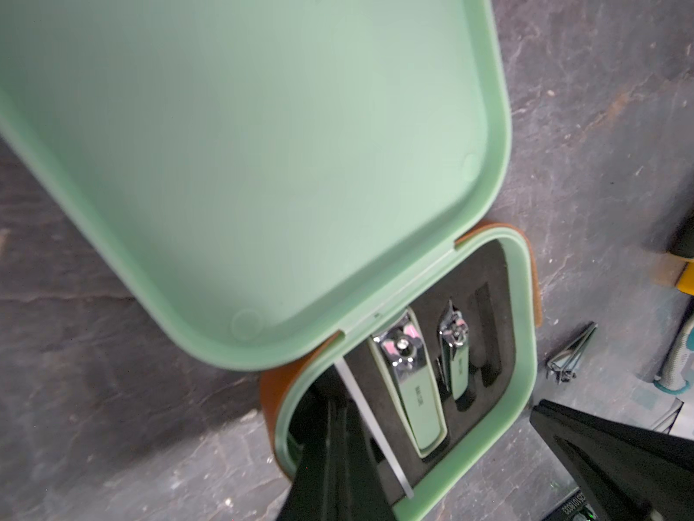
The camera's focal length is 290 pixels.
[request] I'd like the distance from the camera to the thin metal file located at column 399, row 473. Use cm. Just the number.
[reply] 13
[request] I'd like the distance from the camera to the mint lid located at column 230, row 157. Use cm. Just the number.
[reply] 7
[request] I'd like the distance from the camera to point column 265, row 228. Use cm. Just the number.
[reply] 7
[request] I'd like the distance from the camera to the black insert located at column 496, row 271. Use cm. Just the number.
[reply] 12
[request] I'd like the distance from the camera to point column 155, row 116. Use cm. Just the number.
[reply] 6
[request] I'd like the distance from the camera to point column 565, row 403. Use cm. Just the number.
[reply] 23
